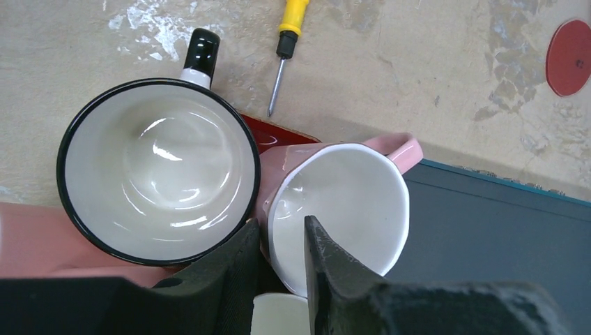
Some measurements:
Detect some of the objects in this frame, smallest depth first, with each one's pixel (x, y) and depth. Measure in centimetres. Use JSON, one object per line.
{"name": "white cup", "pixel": [273, 313], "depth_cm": 14.7}
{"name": "yellow screwdriver", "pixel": [290, 27], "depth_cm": 23.0}
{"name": "red round coaster", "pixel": [568, 65], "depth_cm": 34.7}

